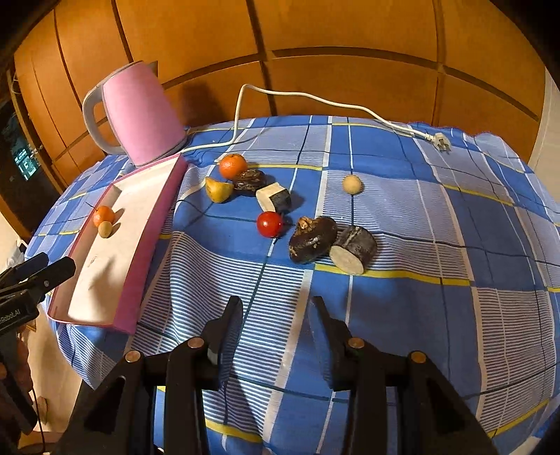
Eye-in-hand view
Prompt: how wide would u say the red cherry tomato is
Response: 2.7 centimetres

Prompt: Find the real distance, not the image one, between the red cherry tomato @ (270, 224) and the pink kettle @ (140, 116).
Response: 36.5 centimetres

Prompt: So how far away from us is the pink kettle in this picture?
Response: 30.5 centimetres

